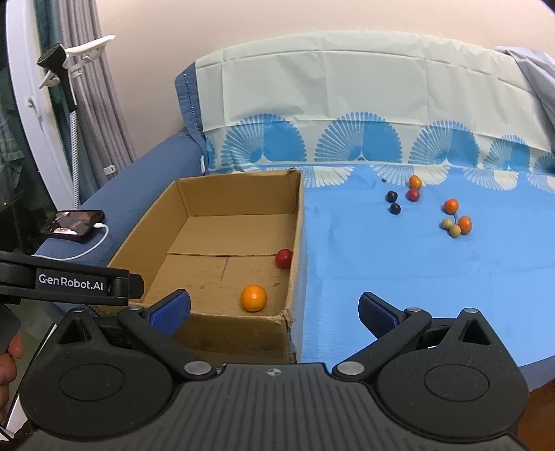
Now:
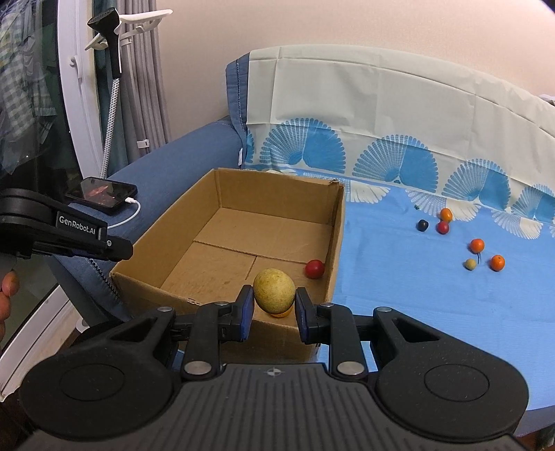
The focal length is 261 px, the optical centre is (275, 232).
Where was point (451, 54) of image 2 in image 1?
[395, 24]
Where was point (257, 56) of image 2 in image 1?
[202, 63]
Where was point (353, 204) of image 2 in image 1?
[320, 188]
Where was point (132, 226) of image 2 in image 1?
[106, 248]
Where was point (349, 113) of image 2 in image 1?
[300, 101]
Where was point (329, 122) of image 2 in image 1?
[282, 114]
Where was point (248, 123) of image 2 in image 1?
[205, 130]
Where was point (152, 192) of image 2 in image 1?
[120, 213]
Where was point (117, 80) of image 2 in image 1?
[74, 112]
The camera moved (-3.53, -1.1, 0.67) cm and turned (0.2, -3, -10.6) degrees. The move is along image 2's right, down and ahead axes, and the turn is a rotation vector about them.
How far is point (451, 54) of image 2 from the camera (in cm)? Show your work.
Same point in image 1: (395, 24)
Lens distortion: too large to triangulate
Depth by eye ≈ 56.1 cm
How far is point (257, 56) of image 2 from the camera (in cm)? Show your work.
Same point in image 1: (202, 63)
Lens distortion: too large to triangulate
Depth by eye ≈ 67.8 cm
